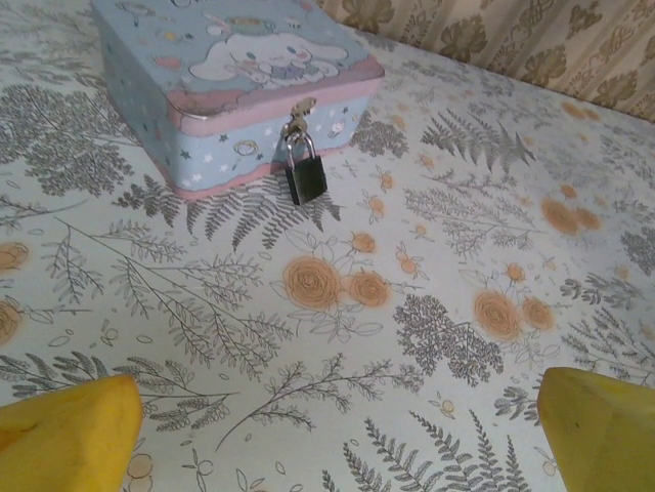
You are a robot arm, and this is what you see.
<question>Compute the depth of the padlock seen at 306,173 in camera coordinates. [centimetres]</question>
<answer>29.7 centimetres</answer>
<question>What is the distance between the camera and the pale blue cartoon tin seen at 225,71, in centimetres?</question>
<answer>24.9 centimetres</answer>
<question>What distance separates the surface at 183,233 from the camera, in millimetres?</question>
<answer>260 millimetres</answer>
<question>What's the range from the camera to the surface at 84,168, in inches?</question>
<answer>10.4 inches</answer>
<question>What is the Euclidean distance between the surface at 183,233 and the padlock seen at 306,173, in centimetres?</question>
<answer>9.7 centimetres</answer>
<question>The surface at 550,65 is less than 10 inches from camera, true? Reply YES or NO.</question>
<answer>NO</answer>
